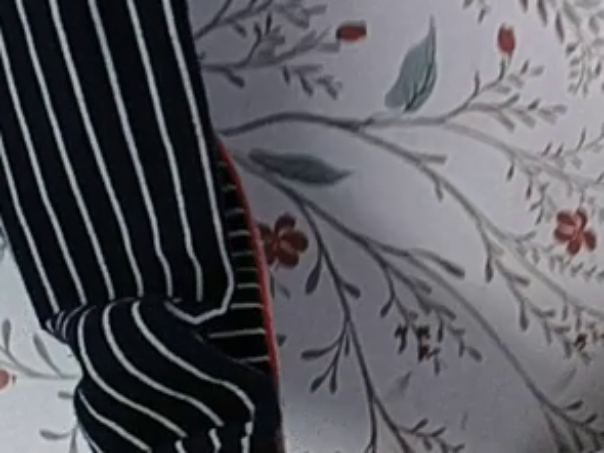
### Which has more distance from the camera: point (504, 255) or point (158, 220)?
Point (504, 255).

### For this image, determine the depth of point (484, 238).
Approx. 0.197 m.

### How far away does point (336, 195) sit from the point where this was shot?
Approx. 0.197 m.

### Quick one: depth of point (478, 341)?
Approx. 0.193 m.

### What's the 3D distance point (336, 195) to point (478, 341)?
Approx. 0.058 m.

